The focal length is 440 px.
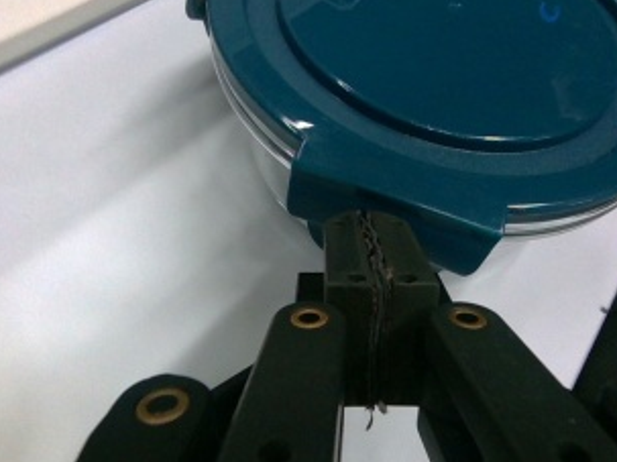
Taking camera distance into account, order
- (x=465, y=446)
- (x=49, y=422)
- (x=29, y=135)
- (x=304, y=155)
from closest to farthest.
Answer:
1. (x=465, y=446)
2. (x=304, y=155)
3. (x=49, y=422)
4. (x=29, y=135)

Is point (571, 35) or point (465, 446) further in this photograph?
point (571, 35)

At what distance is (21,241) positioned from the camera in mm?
154

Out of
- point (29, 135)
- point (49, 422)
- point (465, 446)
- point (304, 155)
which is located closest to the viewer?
point (465, 446)

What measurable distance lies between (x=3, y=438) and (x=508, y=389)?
0.446 feet

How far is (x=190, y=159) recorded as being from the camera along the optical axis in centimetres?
17.8

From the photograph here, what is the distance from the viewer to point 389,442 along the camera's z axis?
13.4 centimetres

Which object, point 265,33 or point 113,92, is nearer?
point 265,33

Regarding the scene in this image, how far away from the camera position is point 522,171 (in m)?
0.107

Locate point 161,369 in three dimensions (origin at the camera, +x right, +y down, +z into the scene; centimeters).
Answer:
(-4.6, 4.3, 13.8)

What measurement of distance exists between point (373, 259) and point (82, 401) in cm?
10.2

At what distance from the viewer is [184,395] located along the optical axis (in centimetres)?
6.1

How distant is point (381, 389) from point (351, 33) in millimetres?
103

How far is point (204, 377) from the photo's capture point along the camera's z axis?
0.453ft

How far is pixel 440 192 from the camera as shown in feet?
0.328

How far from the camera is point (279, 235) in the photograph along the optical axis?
166 millimetres

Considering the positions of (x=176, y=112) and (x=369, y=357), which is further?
(x=176, y=112)

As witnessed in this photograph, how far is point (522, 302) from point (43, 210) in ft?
0.587

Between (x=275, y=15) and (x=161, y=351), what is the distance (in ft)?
0.365

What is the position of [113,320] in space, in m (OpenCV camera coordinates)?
(-0.063, 0.029, 0.144)

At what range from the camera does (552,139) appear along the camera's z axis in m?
0.114

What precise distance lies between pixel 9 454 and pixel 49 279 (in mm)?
52

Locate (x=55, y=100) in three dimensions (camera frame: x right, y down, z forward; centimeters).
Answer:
(-10.5, -5.4, 18.5)
